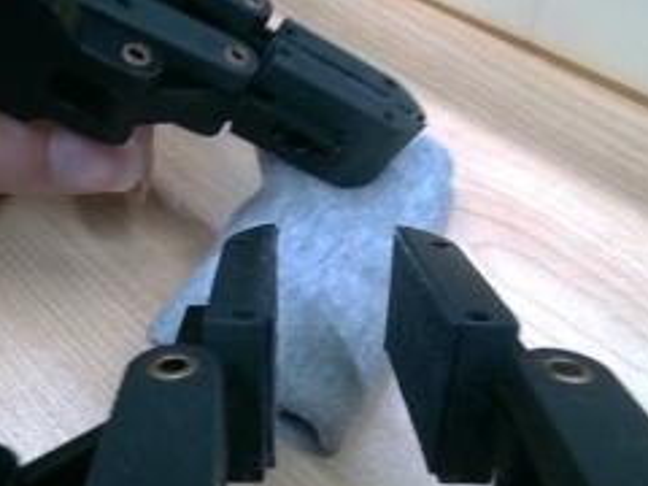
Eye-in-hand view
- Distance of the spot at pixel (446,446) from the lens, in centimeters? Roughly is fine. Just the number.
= 8
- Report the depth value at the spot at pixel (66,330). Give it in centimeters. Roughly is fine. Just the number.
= 15
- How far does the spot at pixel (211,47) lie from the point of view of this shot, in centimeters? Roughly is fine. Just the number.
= 11
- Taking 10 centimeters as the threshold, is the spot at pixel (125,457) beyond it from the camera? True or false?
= False.
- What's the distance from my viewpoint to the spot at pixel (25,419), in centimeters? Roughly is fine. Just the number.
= 14
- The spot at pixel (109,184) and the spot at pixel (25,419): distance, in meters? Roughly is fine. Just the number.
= 0.06
